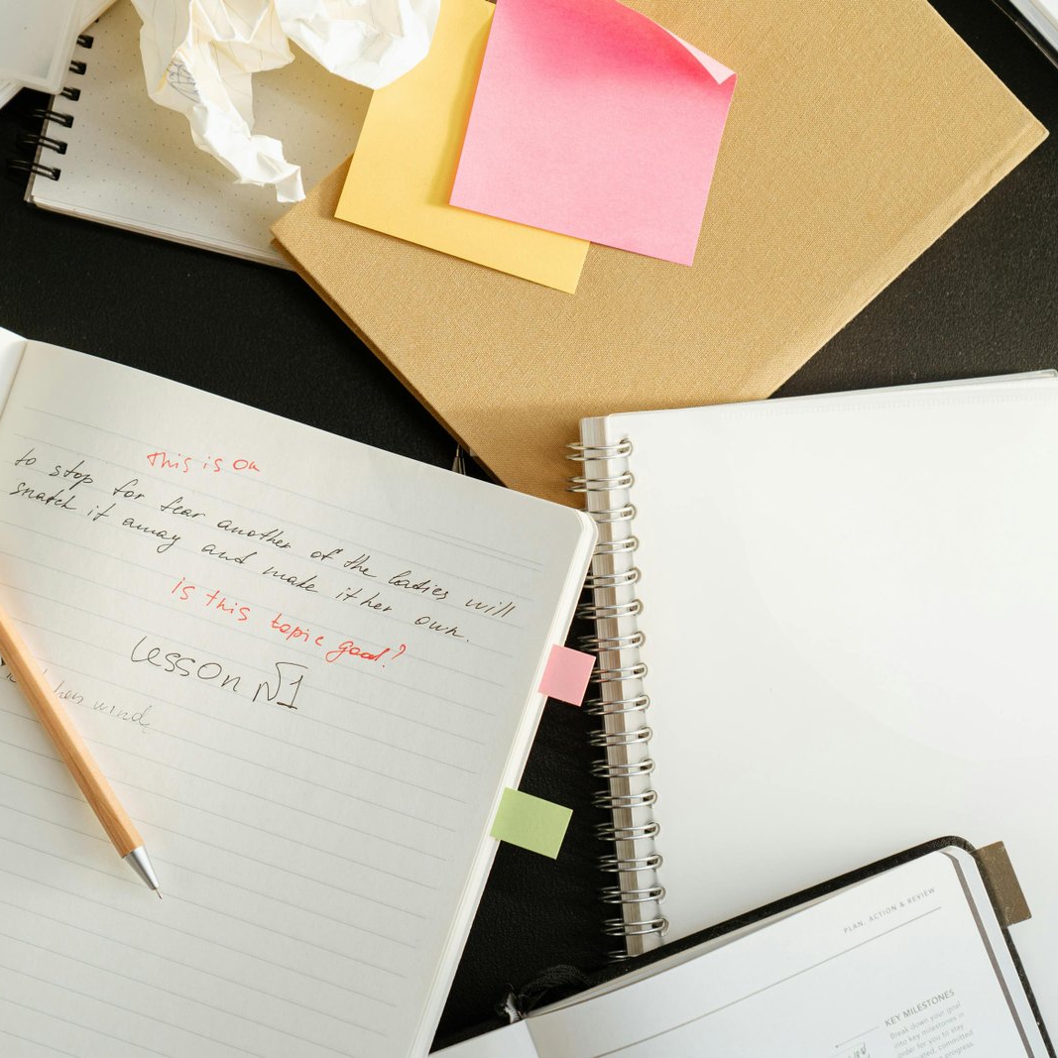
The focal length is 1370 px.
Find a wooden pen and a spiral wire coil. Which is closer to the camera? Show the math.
Wooden pen: at (46, 708), depth ≈ 43.2 cm
Spiral wire coil: at (622, 705), depth ≈ 48.3 cm
Compare the depths: 43.2 < 48.3
Closer: wooden pen
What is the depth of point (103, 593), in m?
0.442
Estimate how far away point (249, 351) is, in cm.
50.9
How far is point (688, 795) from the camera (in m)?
0.482
